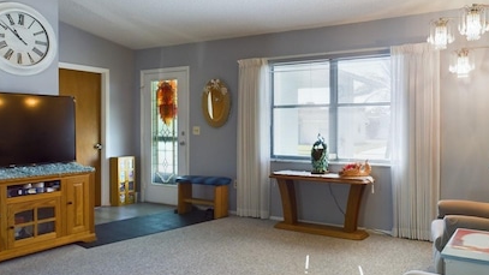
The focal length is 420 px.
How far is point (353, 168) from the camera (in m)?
4.516
